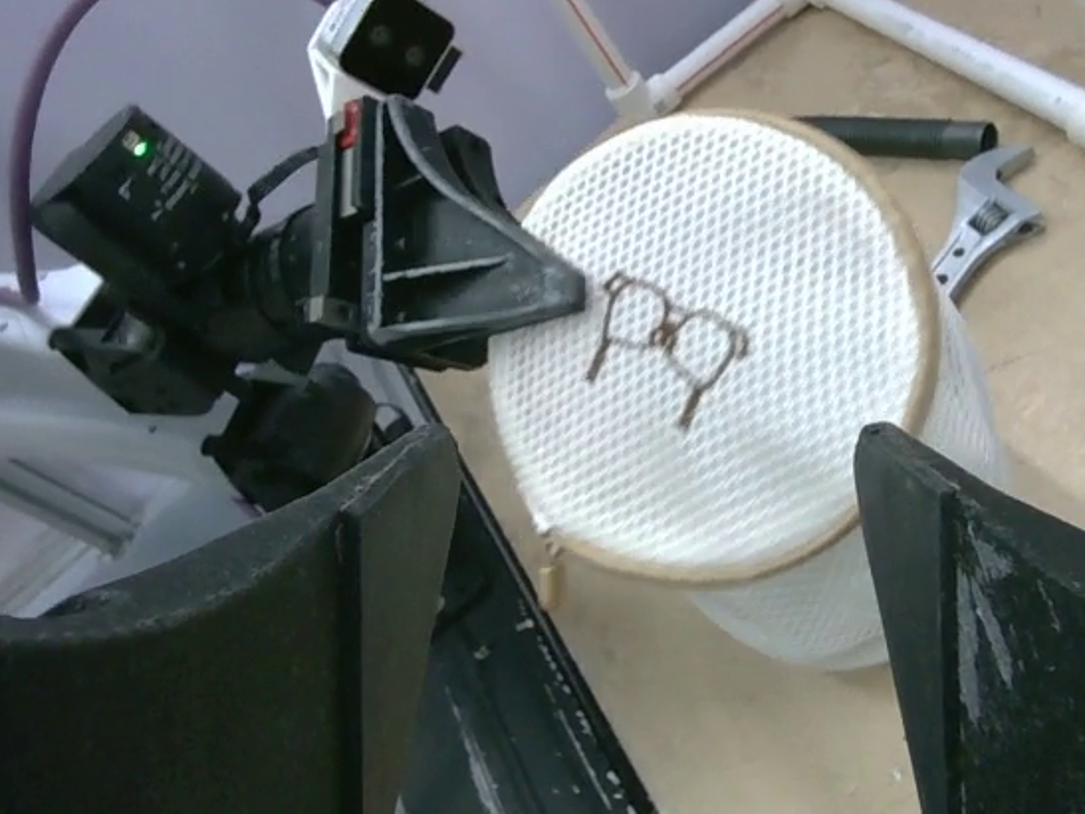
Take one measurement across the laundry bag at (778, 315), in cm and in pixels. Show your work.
True size: about 14.7 cm
Edge pixels: (673, 588), (844, 146)
Size in the image = sqrt((844 - 673)^2 + (588 - 146)^2) = 474 px
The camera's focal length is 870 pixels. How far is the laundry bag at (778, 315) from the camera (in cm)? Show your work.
Distance = focal length * true size / size in the image = 870 * 14.7 / 474 = 27.0 cm
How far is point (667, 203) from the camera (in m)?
0.289
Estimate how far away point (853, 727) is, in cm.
37.8
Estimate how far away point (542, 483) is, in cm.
29.2
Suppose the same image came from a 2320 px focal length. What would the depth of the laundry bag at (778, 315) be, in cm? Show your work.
Distance = focal length * true size / size in the image = 2320 * 14.7 / 474 = 71.9 cm
